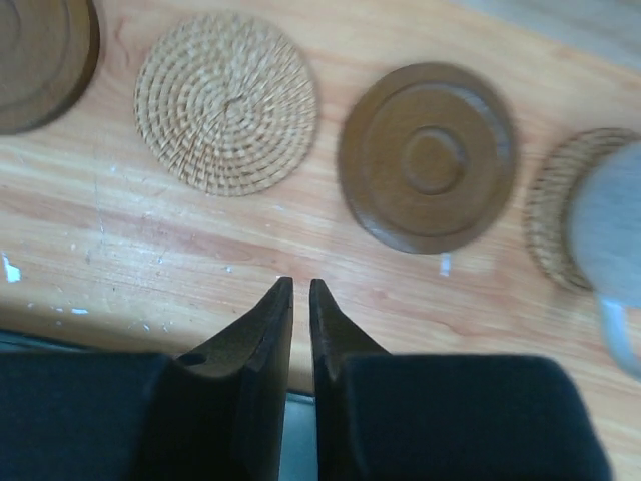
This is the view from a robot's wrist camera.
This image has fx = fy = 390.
Operator: Someone directly behind the camera, looking where it looks, wants to face the white cup. Should they turn right or left?
Robot: Right.
Operator: Which direction in the picture, right or left, would the white cup travel if it were pushed directly away from the gripper?
Robot: Right.
